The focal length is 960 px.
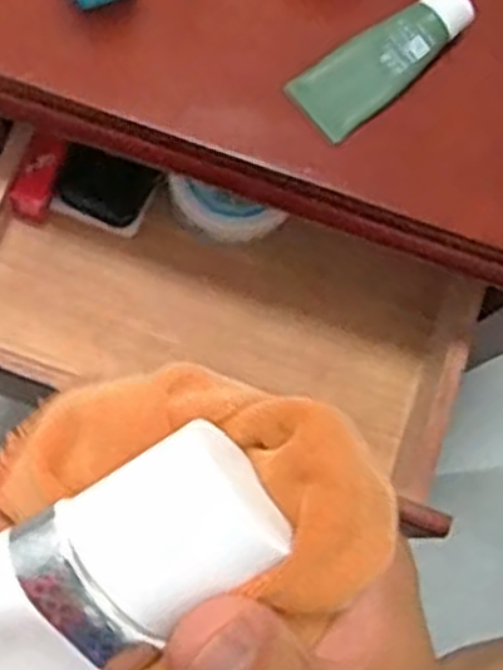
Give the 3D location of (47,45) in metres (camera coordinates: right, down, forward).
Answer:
(-0.123, -0.174, 0.557)

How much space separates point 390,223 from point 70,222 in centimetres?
25.6

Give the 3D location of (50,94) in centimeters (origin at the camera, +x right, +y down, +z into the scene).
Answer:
(-11.6, -13.9, 53.9)

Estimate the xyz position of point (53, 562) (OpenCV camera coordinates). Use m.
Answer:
(-0.046, 0.052, 0.221)

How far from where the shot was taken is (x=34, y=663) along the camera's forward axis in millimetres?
238

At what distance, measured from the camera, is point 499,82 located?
0.57 meters

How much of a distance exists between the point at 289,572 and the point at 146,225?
50.2 centimetres

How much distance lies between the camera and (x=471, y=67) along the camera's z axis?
572 mm

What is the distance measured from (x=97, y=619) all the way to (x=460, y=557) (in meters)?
0.93

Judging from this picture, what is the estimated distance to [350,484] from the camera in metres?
0.23

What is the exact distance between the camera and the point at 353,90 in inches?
21.67

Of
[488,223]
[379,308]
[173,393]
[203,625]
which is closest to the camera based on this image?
[203,625]

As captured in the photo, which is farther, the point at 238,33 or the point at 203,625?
the point at 238,33

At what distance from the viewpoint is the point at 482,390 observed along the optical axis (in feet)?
3.28

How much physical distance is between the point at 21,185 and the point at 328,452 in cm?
49.7

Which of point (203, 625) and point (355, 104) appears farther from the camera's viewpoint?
point (355, 104)

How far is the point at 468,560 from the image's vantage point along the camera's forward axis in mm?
1097

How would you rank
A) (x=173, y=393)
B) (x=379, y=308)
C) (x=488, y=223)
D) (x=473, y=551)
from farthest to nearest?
(x=473, y=551)
(x=379, y=308)
(x=488, y=223)
(x=173, y=393)

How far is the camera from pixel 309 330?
0.72 metres

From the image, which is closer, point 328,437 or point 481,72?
point 328,437

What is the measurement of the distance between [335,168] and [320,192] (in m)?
0.02

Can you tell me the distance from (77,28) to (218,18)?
3.37 inches

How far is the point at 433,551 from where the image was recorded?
110.5 cm
